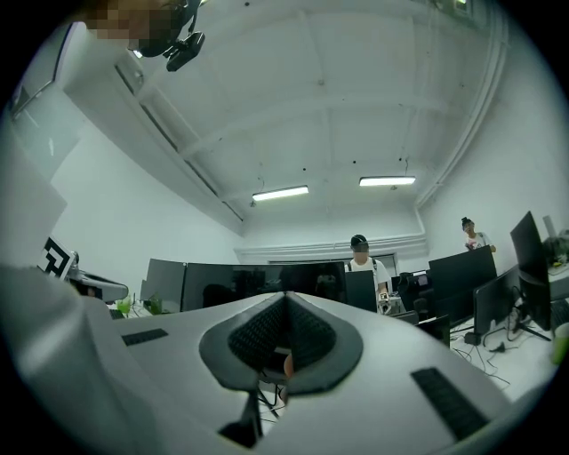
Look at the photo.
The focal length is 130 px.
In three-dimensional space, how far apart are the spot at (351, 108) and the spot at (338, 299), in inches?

103.1 inches

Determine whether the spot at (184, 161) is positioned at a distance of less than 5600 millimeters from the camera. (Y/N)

Y

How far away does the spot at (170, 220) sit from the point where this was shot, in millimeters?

2019 millimeters

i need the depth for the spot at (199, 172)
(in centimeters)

281.3 centimeters

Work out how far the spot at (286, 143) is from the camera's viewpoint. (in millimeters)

2317 millimeters

